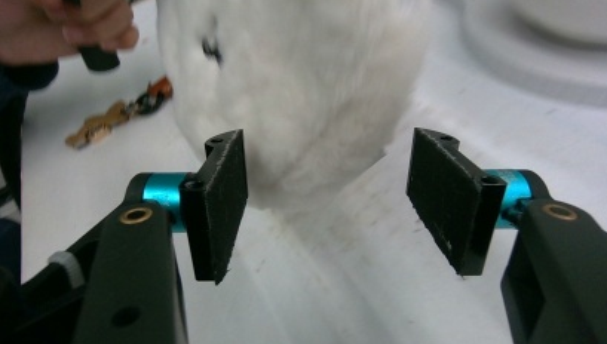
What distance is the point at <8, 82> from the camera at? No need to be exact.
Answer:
9 in
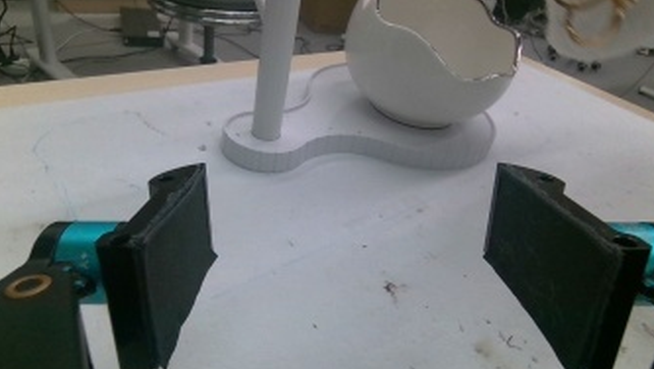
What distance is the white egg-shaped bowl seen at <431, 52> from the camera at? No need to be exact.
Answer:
11 in
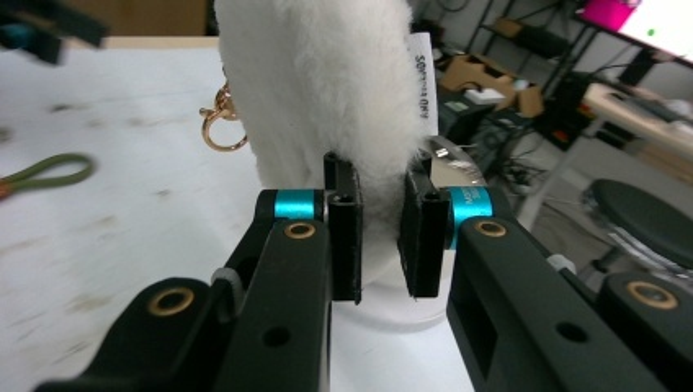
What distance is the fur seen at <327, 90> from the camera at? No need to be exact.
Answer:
4 in
